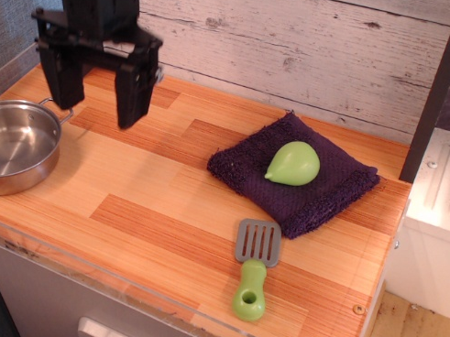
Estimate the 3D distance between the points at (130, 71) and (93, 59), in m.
0.038
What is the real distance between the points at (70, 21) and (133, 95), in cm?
6.3
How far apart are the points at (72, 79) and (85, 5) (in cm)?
7.2
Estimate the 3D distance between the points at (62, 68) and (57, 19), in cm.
3.4
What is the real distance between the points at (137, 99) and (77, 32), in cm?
5.7
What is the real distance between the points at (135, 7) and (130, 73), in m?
0.055
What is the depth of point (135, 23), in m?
0.372
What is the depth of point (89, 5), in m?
0.346
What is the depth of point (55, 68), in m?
0.386
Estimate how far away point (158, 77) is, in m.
0.362
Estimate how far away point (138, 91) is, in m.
0.364
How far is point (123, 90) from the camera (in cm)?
36.5
